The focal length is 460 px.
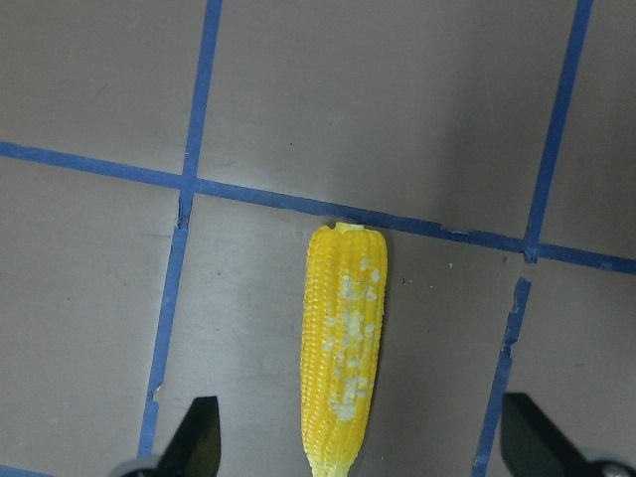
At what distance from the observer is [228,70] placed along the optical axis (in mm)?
307

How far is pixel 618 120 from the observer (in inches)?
11.97

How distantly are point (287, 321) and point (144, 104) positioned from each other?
17.8cm

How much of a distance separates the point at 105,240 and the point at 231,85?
0.454ft

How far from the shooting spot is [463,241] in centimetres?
31.5

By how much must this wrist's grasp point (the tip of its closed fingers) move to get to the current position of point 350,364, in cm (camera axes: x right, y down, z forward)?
(0.5, 1.8, 11.8)

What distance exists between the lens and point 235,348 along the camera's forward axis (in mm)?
328

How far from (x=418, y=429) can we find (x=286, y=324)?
122 millimetres

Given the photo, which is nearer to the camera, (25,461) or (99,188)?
(99,188)

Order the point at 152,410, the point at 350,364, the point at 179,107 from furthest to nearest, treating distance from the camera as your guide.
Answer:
the point at 152,410 > the point at 179,107 > the point at 350,364

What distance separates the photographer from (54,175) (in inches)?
12.50

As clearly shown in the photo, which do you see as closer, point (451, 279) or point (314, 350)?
point (314, 350)

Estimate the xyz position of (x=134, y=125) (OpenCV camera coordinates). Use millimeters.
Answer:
(-128, -76, 312)

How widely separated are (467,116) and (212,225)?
0.188 meters

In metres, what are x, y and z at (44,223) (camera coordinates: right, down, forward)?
(-0.195, -0.010, 0.321)

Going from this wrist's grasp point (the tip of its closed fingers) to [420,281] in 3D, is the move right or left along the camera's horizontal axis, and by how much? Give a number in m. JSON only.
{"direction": "right", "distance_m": 0.056}

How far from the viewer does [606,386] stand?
0.324 metres

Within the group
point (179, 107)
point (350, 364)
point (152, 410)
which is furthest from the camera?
point (152, 410)

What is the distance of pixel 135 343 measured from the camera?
1.080 ft

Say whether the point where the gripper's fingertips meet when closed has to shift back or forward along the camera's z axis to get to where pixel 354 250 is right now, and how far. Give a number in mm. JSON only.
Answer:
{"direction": "forward", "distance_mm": 112}

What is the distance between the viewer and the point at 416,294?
320mm

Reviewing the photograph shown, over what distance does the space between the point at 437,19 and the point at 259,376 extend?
27.2 cm

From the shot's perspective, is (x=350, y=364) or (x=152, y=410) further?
(x=152, y=410)

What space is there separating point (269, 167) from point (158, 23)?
0.120 m

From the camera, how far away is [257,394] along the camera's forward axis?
331mm

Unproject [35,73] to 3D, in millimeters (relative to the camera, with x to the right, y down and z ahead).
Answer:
(-195, -112, 310)

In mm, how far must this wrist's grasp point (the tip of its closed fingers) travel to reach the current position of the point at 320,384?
127
